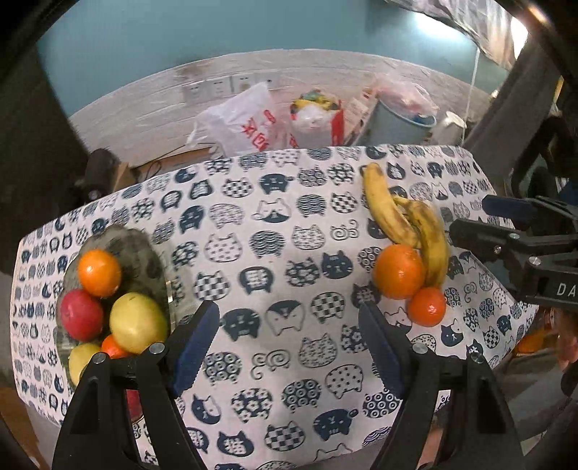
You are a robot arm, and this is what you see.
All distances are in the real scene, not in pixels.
Query: The point at column 163, row 313 to the point at column 261, row 119, how far?
Result: Estimated: 631 millimeters.
Query: How far does the point at column 313, row 218 lie from the point of view of this shot?
Result: About 289 millimeters.
Query: What's the depth of the point at column 337, row 286 in this frame?
Result: The depth is 252 millimeters.
Query: Camera distance of the point at column 261, row 119?
Result: Depth: 627 millimeters.
Query: Estimate the real-world distance between the point at column 231, row 345 and the point at column 154, row 281.
Result: Looks like 131 millimeters.
Query: What distance separates the point at column 163, row 313 from the camera?
Result: Looks like 219 millimeters.
Query: Between the point at column 337, row 286 and the point at column 313, row 218, how far is it?
Result: approx 94 millimeters
Query: Which is at less depth: the point at column 231, row 345 or the point at column 154, row 281?
Result: That's the point at column 231, row 345.
